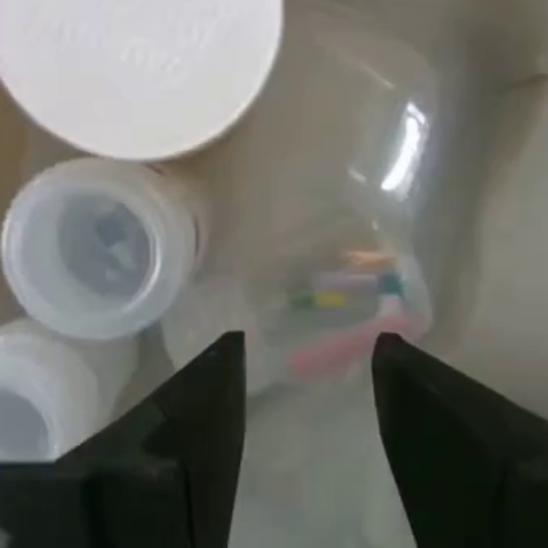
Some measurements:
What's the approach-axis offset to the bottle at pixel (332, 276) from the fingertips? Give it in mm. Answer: 51 millimeters
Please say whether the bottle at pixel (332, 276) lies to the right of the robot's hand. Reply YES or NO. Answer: YES
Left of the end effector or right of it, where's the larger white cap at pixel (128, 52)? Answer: left
